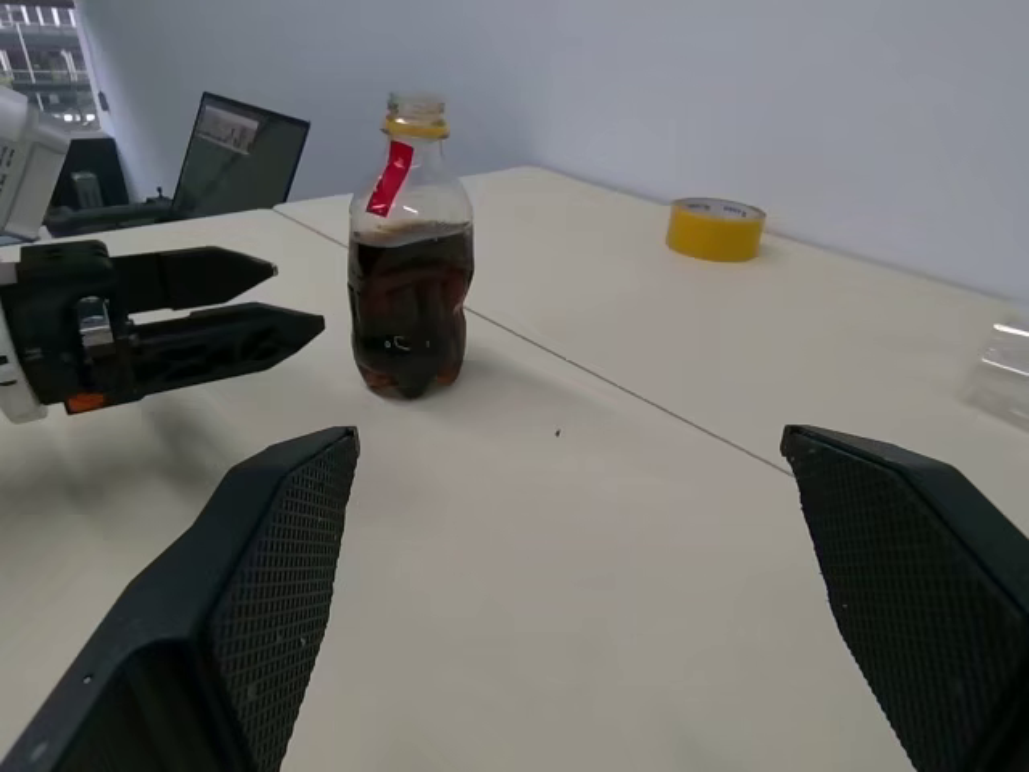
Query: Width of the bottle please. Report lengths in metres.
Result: 0.067 metres.
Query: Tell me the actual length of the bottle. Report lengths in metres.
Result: 0.155 metres.
